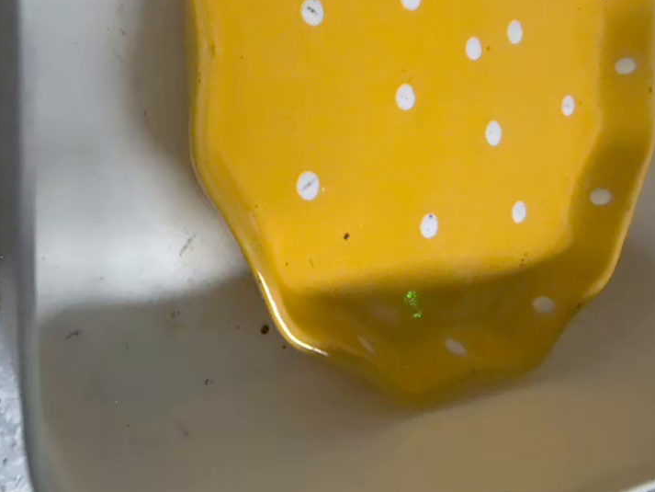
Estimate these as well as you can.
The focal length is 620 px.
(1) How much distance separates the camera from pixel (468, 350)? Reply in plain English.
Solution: Approximately 8.3 inches.
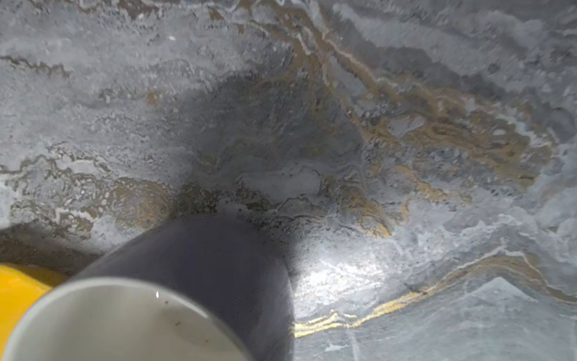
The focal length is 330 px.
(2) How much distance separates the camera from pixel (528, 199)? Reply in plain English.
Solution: Approximately 6.1 inches.
